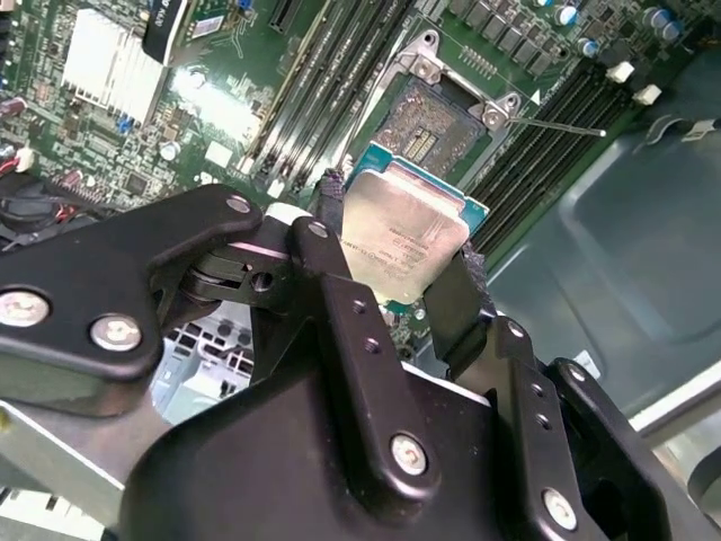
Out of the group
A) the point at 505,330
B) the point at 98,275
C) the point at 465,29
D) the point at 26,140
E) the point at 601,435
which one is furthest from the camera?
the point at 26,140

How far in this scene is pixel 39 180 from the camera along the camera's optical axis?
0.27 m

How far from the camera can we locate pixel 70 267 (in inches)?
2.59

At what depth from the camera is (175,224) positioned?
86mm

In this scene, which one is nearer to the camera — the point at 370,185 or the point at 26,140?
the point at 370,185

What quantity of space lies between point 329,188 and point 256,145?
5.46 inches

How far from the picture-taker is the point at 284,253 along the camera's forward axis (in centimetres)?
10.4

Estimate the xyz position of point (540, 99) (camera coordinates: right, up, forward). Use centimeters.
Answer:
(9.8, 9.1, 24.0)

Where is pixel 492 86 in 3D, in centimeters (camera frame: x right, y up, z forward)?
(7.1, 9.7, 23.6)

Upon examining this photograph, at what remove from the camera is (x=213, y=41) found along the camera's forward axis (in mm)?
229

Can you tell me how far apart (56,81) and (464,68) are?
8.66 inches

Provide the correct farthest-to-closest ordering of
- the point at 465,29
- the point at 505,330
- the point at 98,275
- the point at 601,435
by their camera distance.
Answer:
the point at 465,29 → the point at 505,330 → the point at 601,435 → the point at 98,275

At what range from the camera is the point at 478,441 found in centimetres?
8.1

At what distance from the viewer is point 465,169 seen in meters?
0.26

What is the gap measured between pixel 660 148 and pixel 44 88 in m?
0.33

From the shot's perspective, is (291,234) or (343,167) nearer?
(291,234)

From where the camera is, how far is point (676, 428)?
157 mm

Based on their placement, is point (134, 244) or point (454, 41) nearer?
point (134, 244)

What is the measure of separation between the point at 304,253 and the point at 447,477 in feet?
0.17

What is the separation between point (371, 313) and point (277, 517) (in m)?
0.04

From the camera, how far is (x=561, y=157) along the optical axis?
0.836 ft

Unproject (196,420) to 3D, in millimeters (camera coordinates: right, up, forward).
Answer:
(-22, -21, 60)

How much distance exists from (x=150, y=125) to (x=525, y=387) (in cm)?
24.6
